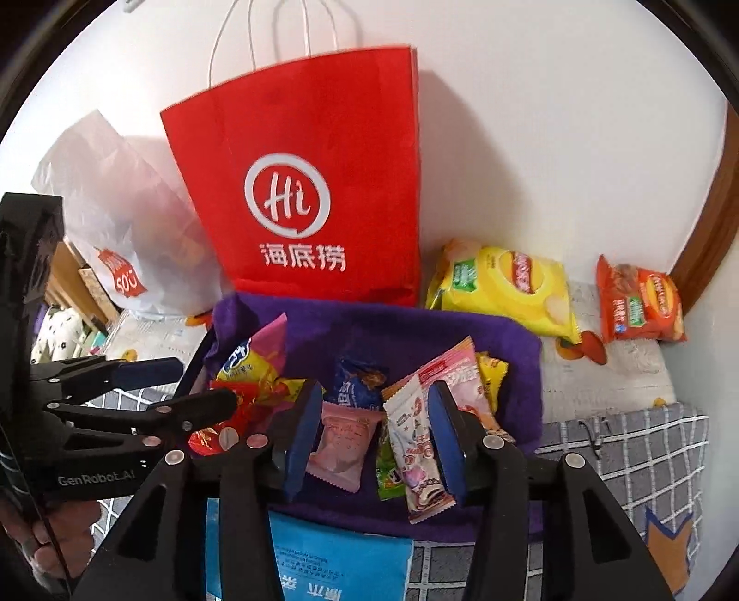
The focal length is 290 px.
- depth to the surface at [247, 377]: 21 cm.
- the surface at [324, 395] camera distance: 26 cm.
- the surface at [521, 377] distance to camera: 23 cm.
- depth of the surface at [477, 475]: 7 cm.
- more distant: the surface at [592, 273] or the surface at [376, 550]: The surface at [592, 273].
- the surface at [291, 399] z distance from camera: 23 cm.
